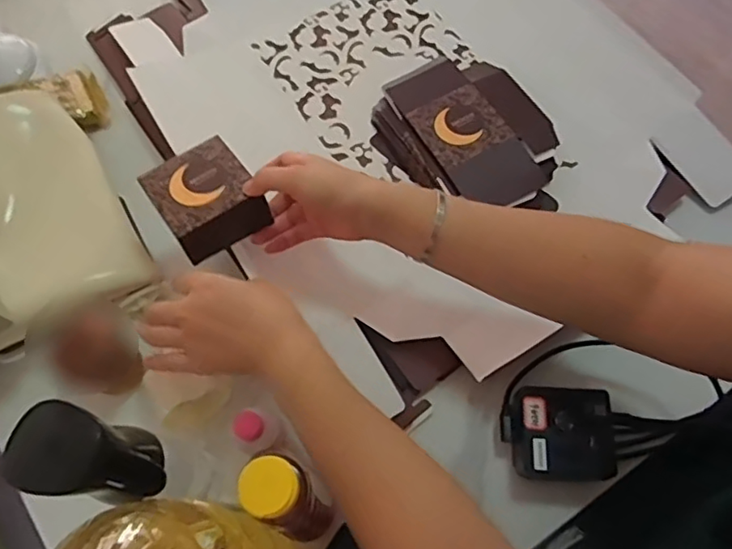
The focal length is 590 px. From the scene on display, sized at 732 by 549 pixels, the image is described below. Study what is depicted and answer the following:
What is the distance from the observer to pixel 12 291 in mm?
542

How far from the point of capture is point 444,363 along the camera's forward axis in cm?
55.6

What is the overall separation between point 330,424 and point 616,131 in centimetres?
45.4

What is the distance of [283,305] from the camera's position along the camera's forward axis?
453mm

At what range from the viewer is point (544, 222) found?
438 millimetres

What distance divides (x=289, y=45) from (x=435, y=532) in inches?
22.41

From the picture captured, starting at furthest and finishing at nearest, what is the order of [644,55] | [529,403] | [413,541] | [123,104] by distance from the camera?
[123,104] > [644,55] > [529,403] > [413,541]

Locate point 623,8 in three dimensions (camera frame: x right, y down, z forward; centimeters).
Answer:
(74.1, -76.6, 168.6)

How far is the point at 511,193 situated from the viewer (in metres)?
0.582

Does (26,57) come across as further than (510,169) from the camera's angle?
Yes

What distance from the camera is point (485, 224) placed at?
1.474ft

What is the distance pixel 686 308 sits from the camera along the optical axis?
1.262ft

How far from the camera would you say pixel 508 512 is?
0.512 m

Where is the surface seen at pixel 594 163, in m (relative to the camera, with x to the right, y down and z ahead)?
(0.245, -0.119, 0.626)

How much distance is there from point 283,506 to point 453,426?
0.667ft

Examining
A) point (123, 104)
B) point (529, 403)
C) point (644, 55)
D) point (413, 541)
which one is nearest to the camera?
point (413, 541)

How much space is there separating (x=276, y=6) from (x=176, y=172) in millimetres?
329

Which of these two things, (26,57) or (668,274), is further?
(26,57)

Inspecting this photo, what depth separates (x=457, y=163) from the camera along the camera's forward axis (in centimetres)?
58.9

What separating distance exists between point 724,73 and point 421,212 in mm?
1521

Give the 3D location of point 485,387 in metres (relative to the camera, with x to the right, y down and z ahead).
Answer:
(0.112, 0.106, 0.548)

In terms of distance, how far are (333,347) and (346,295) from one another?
5.3cm

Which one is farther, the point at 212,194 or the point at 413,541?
the point at 212,194
